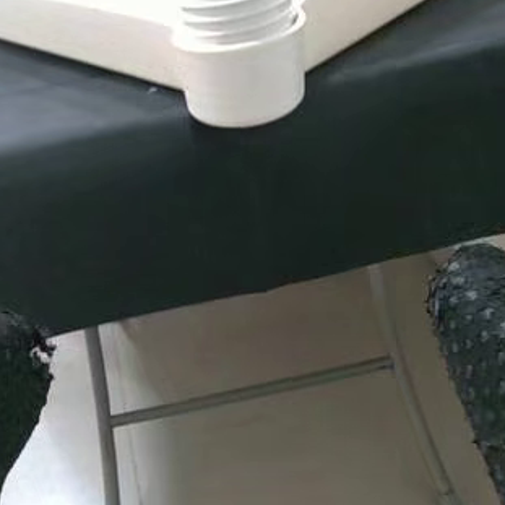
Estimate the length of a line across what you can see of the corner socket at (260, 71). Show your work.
Physical size ≈ 4.7 cm
Endpoints: (184, 85), (304, 64)
Size in the image = √((304 − 184)² + (85 − 64)²) = 122 px
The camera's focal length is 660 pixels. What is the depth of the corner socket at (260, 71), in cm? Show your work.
Depth = focal length × physical size / size in the image = 660 × 4.7 / 122 = 25.4 cm
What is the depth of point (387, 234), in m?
0.292
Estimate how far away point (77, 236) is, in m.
0.277
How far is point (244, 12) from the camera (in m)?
0.235
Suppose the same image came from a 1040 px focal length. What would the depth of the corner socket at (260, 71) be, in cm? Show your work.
Depth = focal length × physical size / size in the image = 1040 × 4.7 / 122 = 40.1 cm
